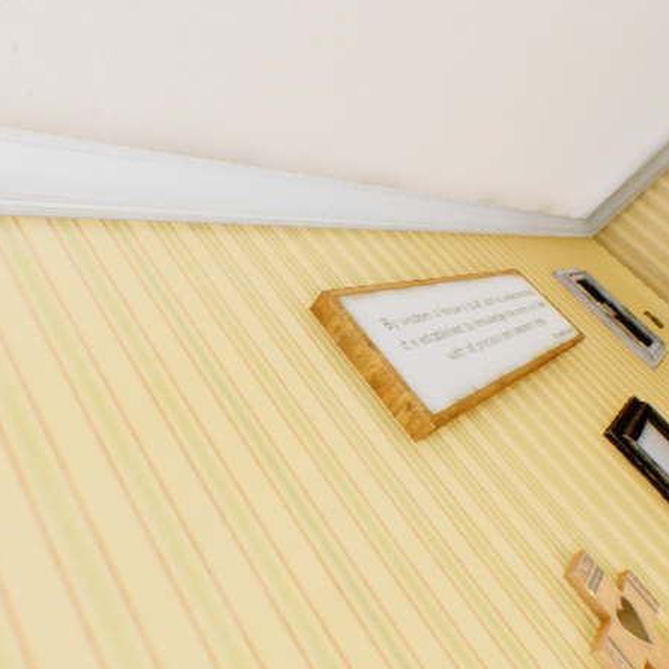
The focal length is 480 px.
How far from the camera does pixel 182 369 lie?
1199mm

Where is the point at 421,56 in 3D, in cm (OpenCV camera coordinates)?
(36, -118, 218)

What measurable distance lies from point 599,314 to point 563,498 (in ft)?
8.27

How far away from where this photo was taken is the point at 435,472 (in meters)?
1.50

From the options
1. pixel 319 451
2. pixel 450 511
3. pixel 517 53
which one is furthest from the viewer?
pixel 517 53

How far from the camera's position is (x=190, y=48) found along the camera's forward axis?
147cm

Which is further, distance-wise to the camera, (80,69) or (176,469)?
(80,69)

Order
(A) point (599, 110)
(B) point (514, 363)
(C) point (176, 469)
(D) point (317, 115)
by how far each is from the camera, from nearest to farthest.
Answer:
(C) point (176, 469), (D) point (317, 115), (B) point (514, 363), (A) point (599, 110)

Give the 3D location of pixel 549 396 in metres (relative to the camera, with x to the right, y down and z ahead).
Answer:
(1.01, 0.30, 2.40)

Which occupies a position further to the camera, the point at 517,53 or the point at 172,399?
the point at 517,53

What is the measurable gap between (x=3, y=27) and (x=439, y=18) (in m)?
1.63

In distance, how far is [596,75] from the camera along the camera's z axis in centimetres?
347

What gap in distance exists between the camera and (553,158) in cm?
420

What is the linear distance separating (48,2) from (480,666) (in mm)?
1871

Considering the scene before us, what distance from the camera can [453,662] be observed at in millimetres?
1069

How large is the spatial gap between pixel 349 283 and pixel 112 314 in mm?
1075

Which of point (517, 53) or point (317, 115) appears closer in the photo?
point (317, 115)

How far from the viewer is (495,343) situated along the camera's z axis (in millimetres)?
2216

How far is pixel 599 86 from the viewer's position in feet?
11.9

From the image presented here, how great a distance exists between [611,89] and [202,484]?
4159 mm

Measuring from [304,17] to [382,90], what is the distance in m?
0.62

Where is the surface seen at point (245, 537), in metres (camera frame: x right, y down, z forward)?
(-0.19, 0.43, 0.98)

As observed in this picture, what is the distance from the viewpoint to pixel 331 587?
102cm
